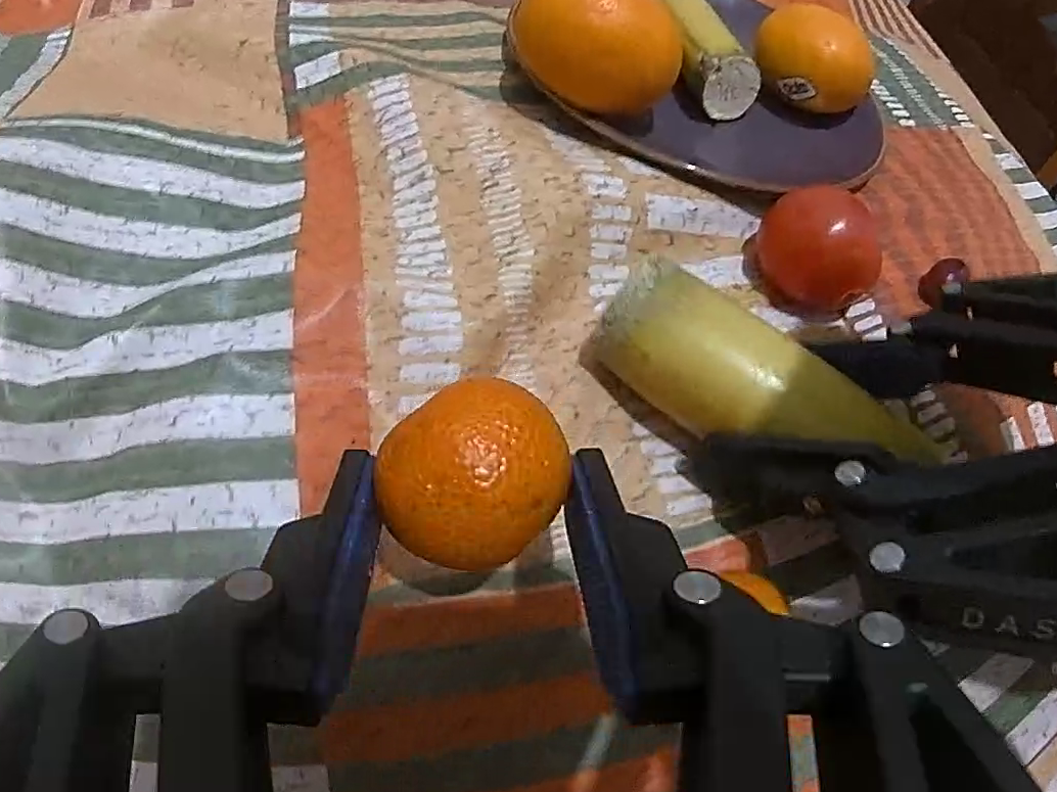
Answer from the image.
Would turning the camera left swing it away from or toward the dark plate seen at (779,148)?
away from

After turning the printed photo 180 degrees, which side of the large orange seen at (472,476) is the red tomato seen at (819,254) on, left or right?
left

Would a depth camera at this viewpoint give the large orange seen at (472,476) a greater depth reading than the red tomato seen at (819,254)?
no

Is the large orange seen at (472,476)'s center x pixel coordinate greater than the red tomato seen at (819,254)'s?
no

